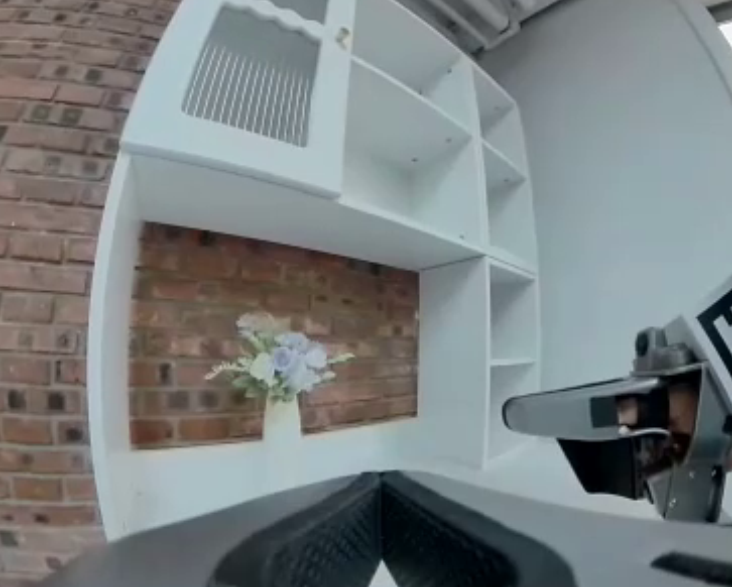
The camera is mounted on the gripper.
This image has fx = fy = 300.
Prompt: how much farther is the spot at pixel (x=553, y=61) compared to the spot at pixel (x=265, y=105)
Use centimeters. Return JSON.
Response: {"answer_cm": 69.0}

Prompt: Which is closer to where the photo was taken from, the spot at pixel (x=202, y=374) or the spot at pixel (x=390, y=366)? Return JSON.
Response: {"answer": "spot at pixel (x=202, y=374)"}

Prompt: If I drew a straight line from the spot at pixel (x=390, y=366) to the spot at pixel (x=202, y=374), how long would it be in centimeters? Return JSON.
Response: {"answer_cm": 51.7}

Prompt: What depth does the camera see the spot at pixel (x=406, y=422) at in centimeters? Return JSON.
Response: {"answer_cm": 78.7}

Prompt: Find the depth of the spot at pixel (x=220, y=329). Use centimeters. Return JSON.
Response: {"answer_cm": 63.0}

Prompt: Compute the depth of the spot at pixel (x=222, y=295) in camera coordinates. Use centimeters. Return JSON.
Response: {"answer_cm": 64.3}

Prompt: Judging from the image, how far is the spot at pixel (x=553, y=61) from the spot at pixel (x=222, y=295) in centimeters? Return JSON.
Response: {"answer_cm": 165.4}

